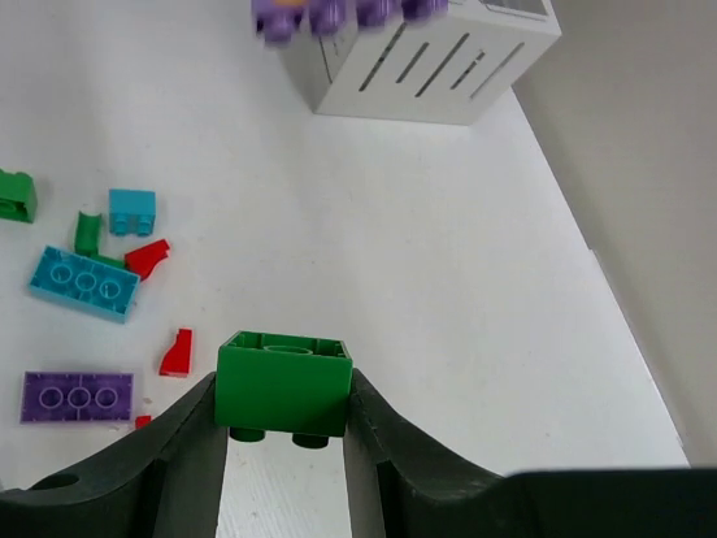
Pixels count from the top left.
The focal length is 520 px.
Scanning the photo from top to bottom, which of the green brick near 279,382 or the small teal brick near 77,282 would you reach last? The green brick.
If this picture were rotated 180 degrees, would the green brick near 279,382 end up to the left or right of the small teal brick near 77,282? Left.
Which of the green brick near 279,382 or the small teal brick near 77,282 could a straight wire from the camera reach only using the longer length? The small teal brick.
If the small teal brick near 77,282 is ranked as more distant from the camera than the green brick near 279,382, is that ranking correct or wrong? Correct.
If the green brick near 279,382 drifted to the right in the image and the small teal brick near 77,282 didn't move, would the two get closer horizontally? No.
